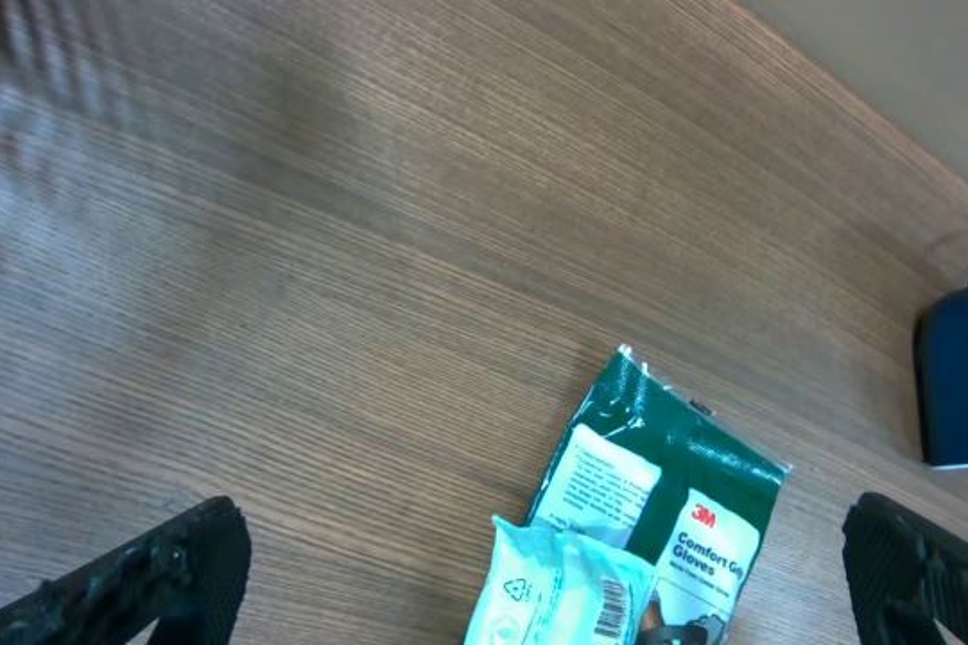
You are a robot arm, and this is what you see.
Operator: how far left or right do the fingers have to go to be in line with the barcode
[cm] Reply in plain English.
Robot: Centering the tool tip on the barcode calls for a sideways translation of 3.0 centimeters right.
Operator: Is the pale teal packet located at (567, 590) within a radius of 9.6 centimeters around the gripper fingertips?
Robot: No
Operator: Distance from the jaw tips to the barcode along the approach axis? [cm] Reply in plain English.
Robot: The barcode lies ahead of the gripper tips, along the gripper axis, by 10.5 centimeters.
